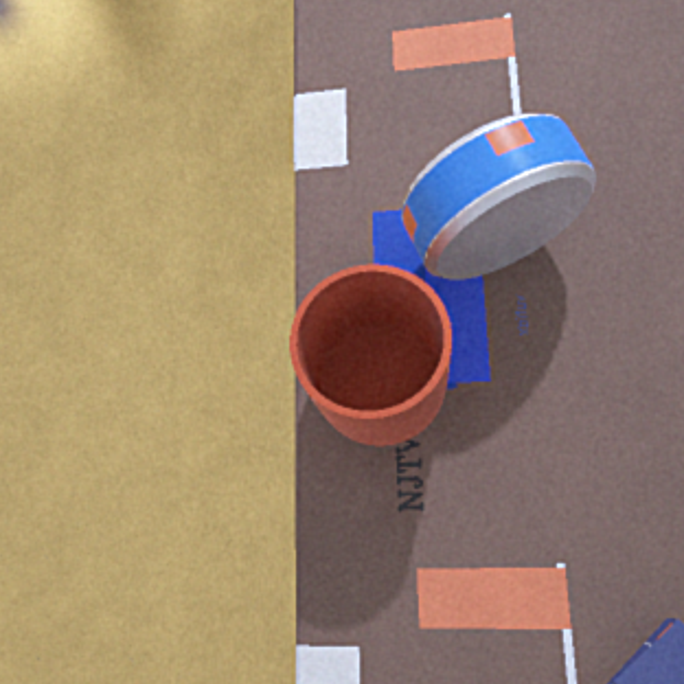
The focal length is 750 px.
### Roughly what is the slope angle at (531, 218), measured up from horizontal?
Approx. 90 degrees

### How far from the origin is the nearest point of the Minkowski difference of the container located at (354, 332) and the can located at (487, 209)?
Approx. 1.7 centimeters

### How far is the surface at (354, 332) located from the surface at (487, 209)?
Approx. 10.0 centimeters

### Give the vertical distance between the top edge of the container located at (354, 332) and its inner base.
Approx. 6.4 centimeters

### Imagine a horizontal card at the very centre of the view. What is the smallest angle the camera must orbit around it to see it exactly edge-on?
Approx. 70 degrees

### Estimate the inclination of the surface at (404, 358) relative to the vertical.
Approx. 90 degrees

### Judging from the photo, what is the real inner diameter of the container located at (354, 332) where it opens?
Approx. 6.3 centimeters

